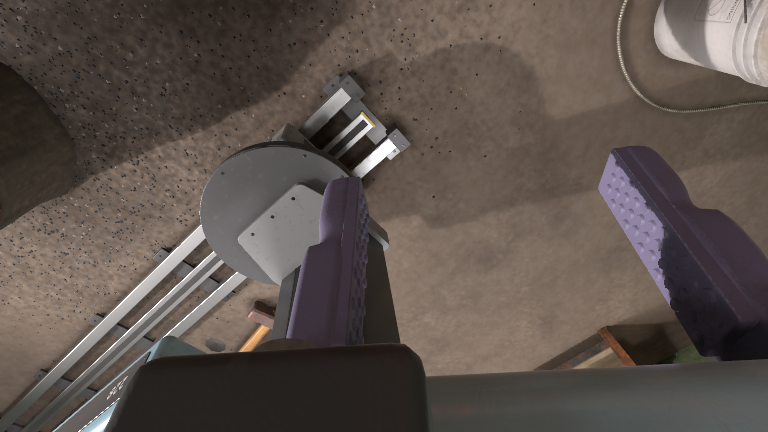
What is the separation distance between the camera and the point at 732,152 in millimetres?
1315

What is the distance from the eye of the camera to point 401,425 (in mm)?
31

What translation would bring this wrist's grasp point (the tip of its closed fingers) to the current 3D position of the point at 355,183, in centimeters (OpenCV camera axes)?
(-0.3, -0.3, -0.8)

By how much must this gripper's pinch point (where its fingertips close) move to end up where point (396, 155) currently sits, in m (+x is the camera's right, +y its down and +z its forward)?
(0.046, -0.187, 1.061)

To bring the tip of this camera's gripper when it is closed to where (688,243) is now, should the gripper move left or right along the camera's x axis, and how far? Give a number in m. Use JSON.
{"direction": "right", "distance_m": 0.071}

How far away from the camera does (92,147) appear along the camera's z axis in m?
1.06

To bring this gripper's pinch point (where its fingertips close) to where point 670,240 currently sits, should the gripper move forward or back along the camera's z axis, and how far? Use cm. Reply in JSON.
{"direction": "back", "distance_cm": 3.4}

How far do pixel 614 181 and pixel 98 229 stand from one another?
147.9 centimetres

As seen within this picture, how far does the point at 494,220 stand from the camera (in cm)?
135.3

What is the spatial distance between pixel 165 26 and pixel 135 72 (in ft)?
0.50

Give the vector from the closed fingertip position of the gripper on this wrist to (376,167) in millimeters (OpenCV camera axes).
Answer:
(-19, -150, 1075)

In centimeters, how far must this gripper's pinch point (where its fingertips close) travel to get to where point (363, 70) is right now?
100.5

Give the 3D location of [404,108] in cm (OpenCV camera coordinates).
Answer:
(6.2, -32.3, 110.5)

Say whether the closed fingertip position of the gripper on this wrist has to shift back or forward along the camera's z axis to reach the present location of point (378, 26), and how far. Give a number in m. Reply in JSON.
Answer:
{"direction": "forward", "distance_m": 0.867}

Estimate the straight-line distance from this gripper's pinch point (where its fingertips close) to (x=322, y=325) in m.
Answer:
0.05

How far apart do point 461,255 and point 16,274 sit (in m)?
1.56

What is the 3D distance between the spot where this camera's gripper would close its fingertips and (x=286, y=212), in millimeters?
858

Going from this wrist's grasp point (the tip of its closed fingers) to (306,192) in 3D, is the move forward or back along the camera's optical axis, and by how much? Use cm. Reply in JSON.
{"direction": "forward", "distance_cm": 80.0}

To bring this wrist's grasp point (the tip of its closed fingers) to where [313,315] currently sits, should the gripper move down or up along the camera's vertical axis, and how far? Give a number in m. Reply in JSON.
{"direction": "down", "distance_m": 0.028}

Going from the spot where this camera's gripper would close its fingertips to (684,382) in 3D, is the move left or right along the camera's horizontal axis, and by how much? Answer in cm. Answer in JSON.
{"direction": "right", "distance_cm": 4.6}
